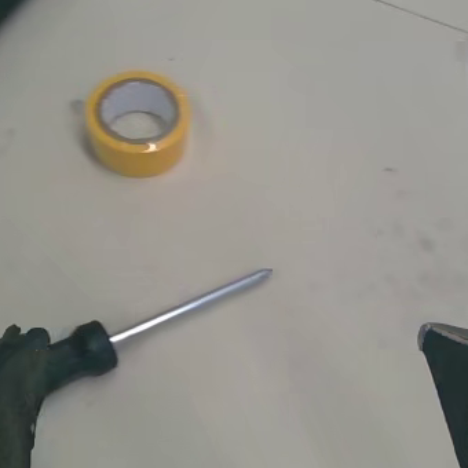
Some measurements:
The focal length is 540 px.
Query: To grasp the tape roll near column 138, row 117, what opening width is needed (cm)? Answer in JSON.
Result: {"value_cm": 4.5}
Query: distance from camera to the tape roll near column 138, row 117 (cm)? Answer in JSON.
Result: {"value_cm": 25.7}
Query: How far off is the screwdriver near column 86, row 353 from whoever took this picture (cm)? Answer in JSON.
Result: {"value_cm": 19.6}
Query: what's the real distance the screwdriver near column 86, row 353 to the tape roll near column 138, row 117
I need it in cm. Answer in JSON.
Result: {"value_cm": 12.2}
